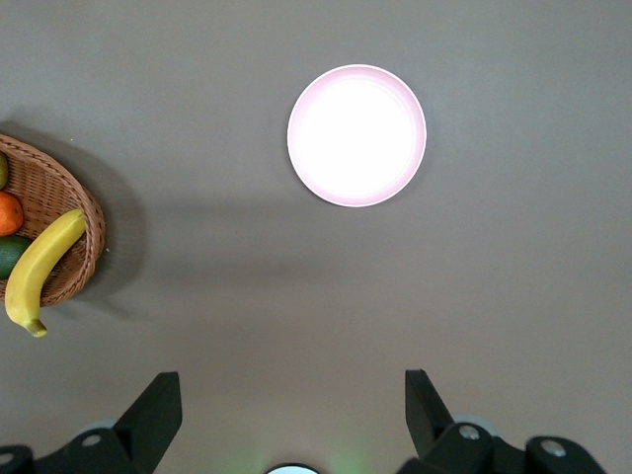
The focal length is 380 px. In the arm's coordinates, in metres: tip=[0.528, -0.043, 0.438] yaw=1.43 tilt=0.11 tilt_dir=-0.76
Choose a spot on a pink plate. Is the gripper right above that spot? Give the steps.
Pink plate: pixel (356, 135)
Going straight down, the gripper lands at: (327, 218)
Offset right in the picture ~ 0.044 m
Offset up in the picture ~ 0.123 m
Picture right, in the arm's axes = (cos(yaw), sin(yaw)) = (cos(1.43), sin(1.43)) = (0.140, 0.990)
Picture up, in the arm's axes = (-sin(yaw), cos(yaw)) = (-0.990, 0.140)
Move = offset right * picture right + offset up * picture up = 0.044 * (0.140, 0.990) + 0.123 * (-0.990, 0.140) = (-0.116, 0.061) m
New position = tip + move = (0.528, -0.043) + (-0.116, 0.061) = (0.412, 0.018) m
Distance to move = sqrt((-0.116)**2 + 0.061**2) = 0.131 m
Lined up (within 0.02 m)? 0.131 >= 0.02, so no
